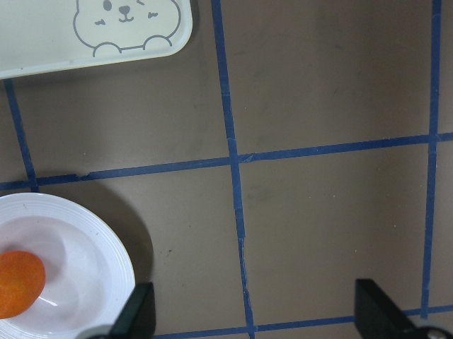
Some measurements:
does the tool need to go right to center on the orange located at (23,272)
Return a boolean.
false
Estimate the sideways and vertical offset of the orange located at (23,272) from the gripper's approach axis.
left 248 mm and down 84 mm
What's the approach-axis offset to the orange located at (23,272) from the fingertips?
207 mm
